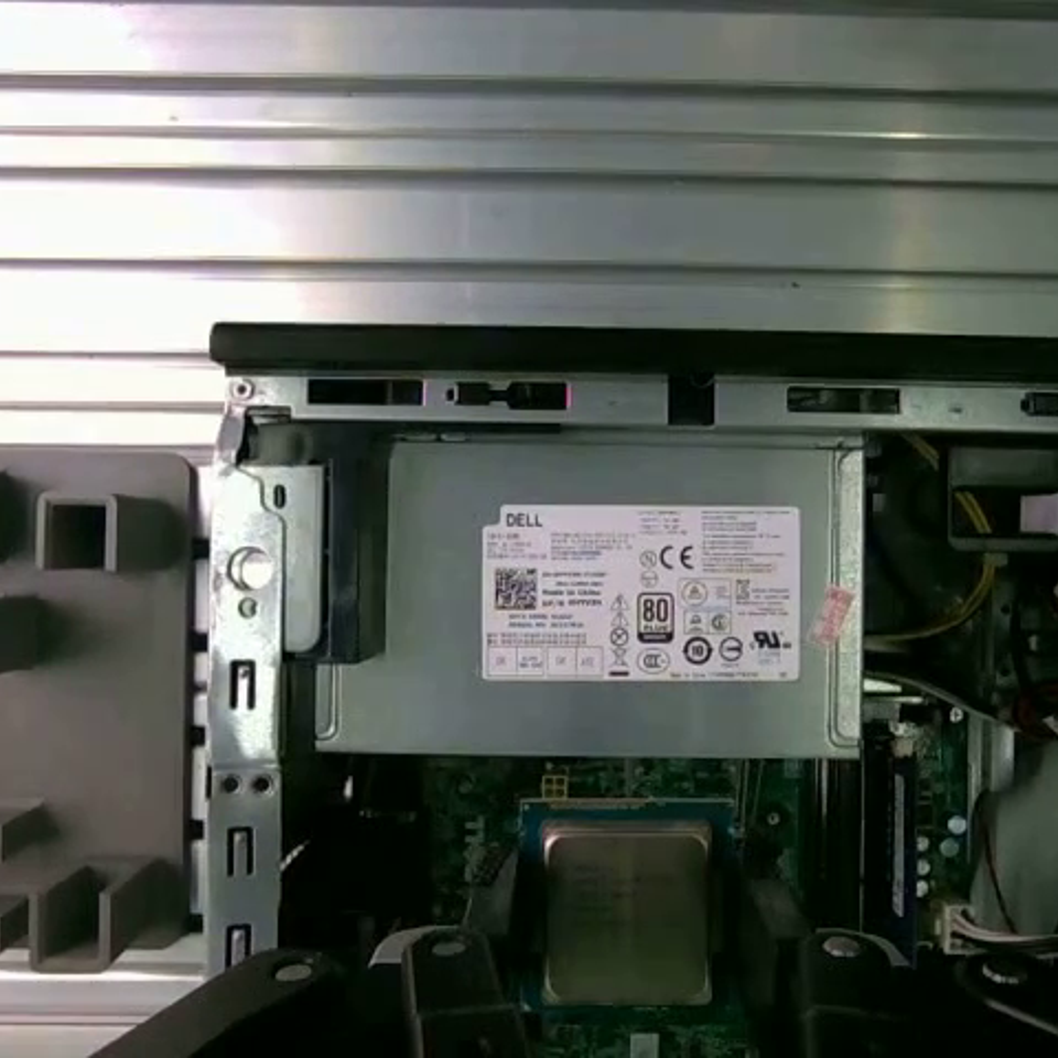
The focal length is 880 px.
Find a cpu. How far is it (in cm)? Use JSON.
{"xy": [624, 900], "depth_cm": 15.0}
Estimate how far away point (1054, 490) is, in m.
0.217
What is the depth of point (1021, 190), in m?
0.374
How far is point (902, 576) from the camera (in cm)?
36.7
